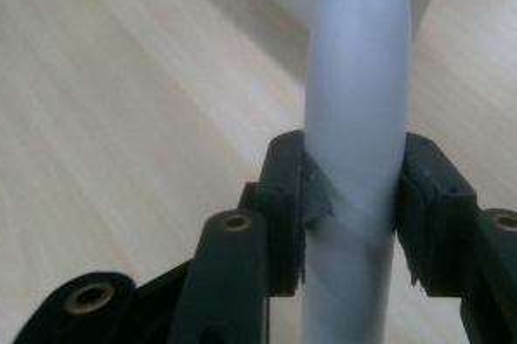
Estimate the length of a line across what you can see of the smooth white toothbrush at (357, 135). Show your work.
True span ≈ 2.3 cm
Edges: (303, 132), (404, 138)
Apparent span = √((404 - 303)² + (138 - 132)²) = 101 px
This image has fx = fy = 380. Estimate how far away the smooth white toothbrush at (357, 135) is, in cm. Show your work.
Depth = focal length × true span / apparent span = 380 × 2.3 / 101 = 8.7 cm
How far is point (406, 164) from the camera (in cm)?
8.8
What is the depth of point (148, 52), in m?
0.252
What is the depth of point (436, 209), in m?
0.071
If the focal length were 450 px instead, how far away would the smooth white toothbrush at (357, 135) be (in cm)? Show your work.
Depth = focal length × true span / apparent span = 450 × 2.3 / 101 = 10.2 cm
